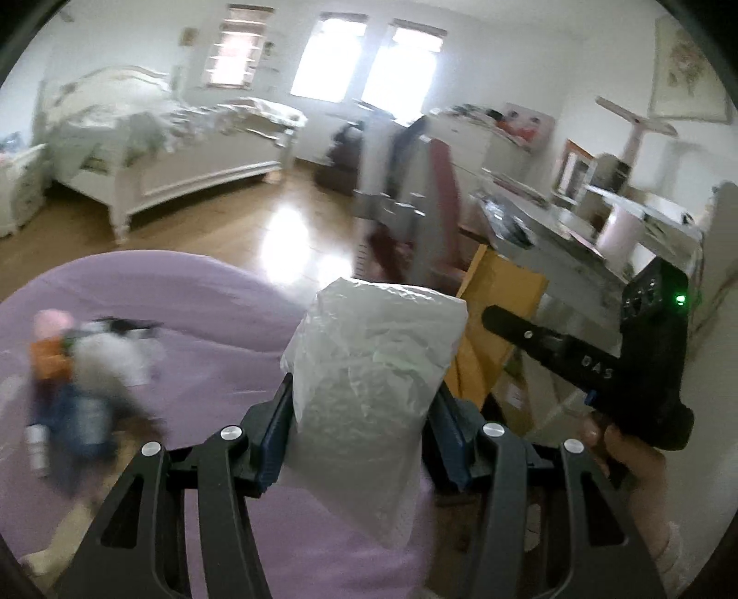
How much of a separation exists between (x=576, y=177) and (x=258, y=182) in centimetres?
252.2

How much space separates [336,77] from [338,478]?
3957 mm

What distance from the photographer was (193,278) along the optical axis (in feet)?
1.002

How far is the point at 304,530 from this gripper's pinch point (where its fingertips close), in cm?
12.5

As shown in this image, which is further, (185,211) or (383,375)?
(185,211)

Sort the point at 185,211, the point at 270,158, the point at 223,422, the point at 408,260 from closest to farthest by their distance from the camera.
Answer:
the point at 223,422
the point at 408,260
the point at 185,211
the point at 270,158

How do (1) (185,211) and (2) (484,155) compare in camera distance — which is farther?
(2) (484,155)

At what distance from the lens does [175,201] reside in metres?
1.649

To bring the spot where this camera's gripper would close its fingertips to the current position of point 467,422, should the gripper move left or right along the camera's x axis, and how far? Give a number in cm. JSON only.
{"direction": "right", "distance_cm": 3.3}

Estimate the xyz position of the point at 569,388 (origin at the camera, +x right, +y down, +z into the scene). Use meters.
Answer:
(0.651, 0.250, 0.694)

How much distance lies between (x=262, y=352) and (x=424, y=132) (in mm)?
2713

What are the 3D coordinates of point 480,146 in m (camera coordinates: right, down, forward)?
(0.935, -1.292, 1.842)

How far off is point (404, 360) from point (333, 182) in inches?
113.61

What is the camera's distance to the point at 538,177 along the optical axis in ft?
6.011

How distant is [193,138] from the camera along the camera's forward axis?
1230 mm

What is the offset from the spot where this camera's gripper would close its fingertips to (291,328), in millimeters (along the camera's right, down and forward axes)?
(-75, -14, 166)

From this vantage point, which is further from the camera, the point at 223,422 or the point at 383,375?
the point at 223,422

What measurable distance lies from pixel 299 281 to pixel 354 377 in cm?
133.2

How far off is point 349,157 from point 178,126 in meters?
1.751

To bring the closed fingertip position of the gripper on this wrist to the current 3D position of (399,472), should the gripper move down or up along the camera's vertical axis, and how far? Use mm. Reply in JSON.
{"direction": "down", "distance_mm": 25}

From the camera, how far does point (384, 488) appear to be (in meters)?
0.090

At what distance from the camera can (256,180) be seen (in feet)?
7.805

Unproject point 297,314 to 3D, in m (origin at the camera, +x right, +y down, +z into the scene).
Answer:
(-0.073, 0.006, 0.316)

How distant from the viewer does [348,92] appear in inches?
108.42

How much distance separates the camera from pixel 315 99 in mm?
2860

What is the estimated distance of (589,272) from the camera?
1.258 feet

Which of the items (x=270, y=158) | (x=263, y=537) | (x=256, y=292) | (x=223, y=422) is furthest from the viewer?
(x=270, y=158)
